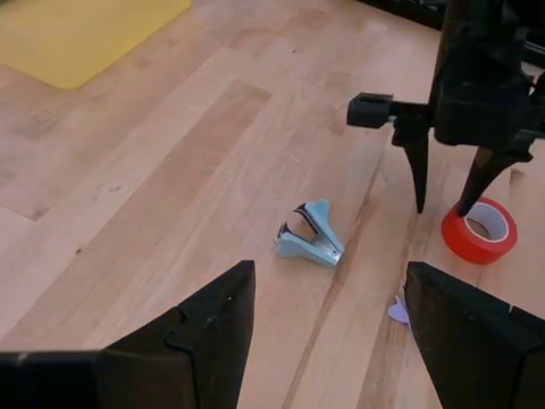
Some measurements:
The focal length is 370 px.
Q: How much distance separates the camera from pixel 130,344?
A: 62mm.
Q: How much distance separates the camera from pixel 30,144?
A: 344mm.
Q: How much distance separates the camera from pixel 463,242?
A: 310mm.
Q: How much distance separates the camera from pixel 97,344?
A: 252mm.
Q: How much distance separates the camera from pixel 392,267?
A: 308mm.
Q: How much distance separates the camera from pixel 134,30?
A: 428mm.
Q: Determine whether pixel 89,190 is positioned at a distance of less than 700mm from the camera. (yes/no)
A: Yes.
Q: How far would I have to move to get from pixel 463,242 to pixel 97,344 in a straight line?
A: 297mm.
